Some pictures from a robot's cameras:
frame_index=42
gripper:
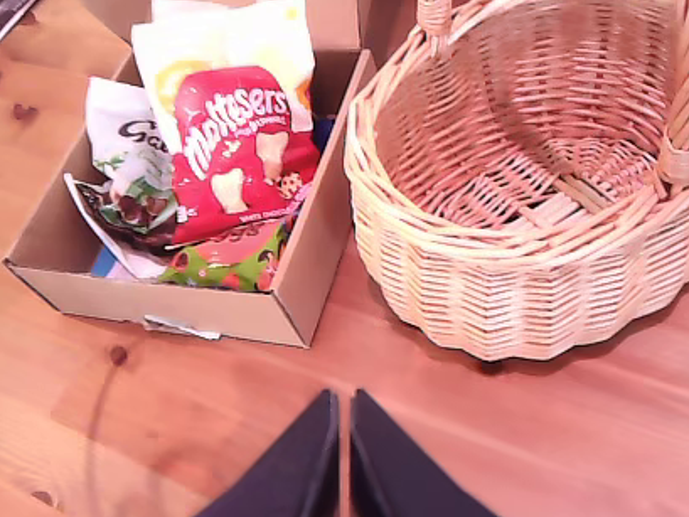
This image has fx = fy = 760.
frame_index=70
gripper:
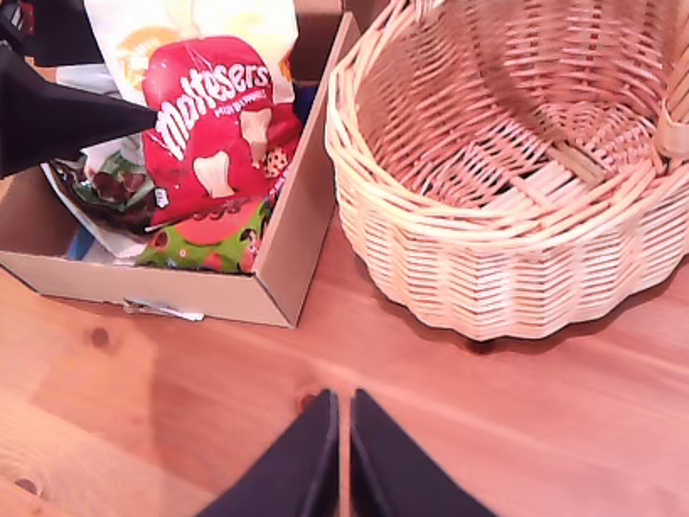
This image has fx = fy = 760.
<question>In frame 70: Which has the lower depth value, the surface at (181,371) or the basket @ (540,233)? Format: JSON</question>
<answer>{"result": "basket @ (540,233)"}</answer>
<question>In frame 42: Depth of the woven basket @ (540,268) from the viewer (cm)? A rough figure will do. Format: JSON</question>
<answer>{"result_cm": 34}</answer>
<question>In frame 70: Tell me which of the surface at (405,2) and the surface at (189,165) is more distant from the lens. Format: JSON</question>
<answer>{"result": "surface at (189,165)"}</answer>
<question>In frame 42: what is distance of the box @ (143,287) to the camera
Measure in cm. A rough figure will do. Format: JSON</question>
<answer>{"result_cm": 47}</answer>
